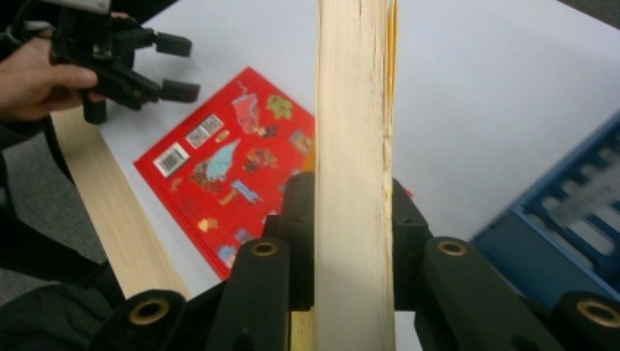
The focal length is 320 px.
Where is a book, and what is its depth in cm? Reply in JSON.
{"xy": [215, 170], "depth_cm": 33.3}
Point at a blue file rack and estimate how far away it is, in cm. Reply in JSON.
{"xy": [552, 252], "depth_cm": 18.4}
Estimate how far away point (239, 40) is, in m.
0.418
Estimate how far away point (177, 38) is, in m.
0.385
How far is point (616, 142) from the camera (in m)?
0.215
